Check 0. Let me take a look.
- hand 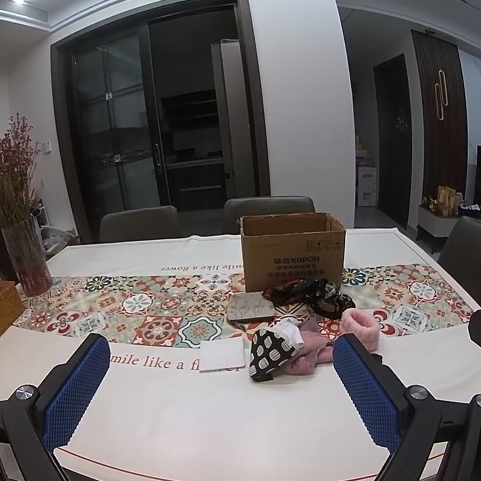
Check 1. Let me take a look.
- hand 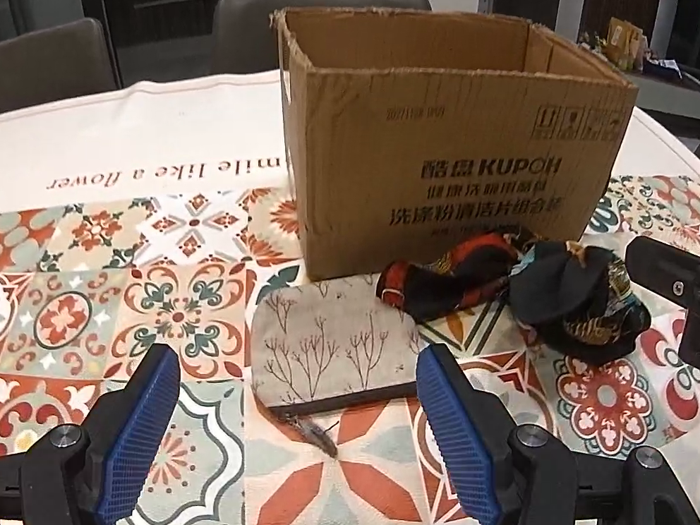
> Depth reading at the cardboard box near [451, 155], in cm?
23.3 cm
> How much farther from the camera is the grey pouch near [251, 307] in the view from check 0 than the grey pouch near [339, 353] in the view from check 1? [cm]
32.4 cm
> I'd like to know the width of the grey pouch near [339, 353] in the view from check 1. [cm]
10.1 cm
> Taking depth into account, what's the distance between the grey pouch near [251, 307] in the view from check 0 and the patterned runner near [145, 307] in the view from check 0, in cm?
25.5 cm
